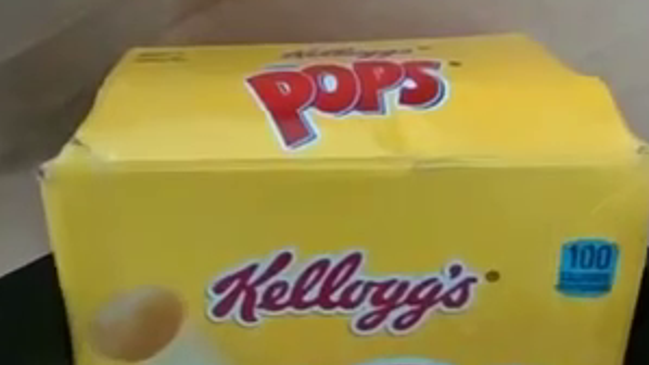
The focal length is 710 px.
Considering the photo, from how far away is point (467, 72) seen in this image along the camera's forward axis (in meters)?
0.10

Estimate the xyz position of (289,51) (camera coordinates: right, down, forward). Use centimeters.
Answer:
(-0.5, -2.0, 10.9)

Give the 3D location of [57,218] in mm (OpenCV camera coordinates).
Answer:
(-29, 4, 76)

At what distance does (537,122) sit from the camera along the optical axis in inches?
3.22

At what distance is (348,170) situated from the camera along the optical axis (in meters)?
0.07

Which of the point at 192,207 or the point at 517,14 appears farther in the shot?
the point at 517,14

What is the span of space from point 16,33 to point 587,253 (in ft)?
0.31

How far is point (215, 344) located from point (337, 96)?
0.03m

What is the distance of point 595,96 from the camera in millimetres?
89

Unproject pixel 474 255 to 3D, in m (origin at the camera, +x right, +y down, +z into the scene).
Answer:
(0.016, 0.008, 0.079)

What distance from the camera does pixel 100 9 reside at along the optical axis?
0.11 m

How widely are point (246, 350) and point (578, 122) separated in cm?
4.7

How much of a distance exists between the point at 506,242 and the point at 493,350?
0.046 feet

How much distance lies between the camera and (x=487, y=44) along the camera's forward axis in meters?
0.11

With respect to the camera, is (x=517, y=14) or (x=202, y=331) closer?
(x=202, y=331)

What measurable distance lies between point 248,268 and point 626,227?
42mm

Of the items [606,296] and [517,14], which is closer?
[606,296]

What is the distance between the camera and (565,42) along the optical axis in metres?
0.12

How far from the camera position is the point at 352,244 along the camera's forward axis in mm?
78

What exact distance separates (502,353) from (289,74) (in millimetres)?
44

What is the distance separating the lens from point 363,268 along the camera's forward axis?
7.9 centimetres
